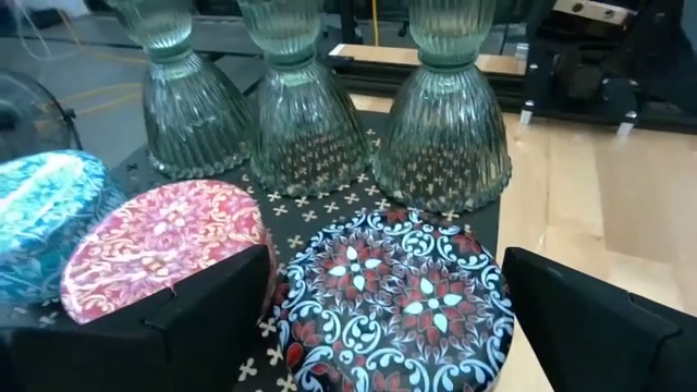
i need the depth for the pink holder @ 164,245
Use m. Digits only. 0.113
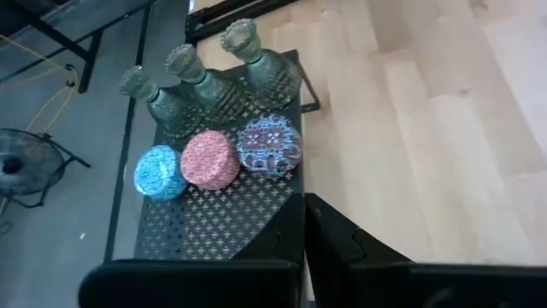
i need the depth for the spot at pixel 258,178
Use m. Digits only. 0.302
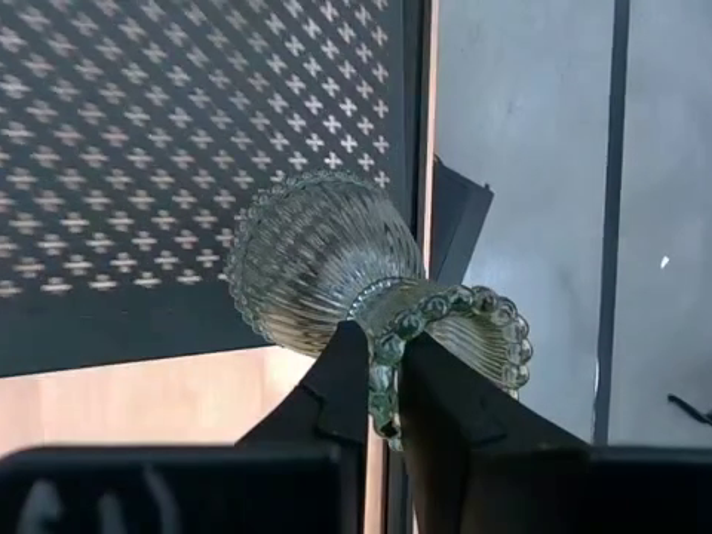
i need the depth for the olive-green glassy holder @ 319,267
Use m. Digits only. 0.147
